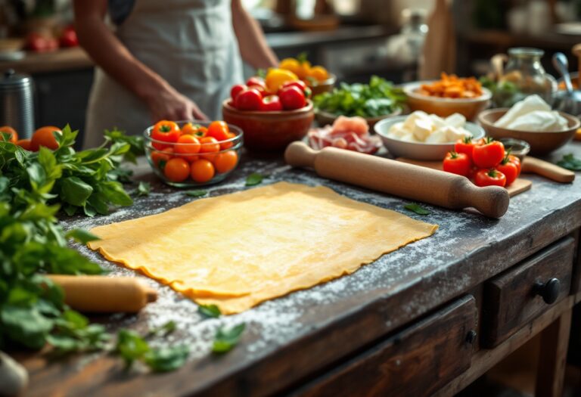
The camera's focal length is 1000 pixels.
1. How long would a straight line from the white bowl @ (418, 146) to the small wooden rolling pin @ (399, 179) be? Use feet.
approximately 0.6 ft
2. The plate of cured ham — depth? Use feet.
approximately 6.4 ft
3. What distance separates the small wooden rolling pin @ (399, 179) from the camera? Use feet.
approximately 5.7 ft
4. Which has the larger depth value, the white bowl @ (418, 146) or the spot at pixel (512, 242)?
the white bowl @ (418, 146)
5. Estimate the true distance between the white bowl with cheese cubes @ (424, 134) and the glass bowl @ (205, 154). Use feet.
approximately 1.4 ft
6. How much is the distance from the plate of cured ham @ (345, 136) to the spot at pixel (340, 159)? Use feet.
approximately 0.5 ft
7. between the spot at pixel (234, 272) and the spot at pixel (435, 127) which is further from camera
the spot at pixel (435, 127)
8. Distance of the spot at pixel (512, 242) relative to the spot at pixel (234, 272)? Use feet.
approximately 1.5 ft
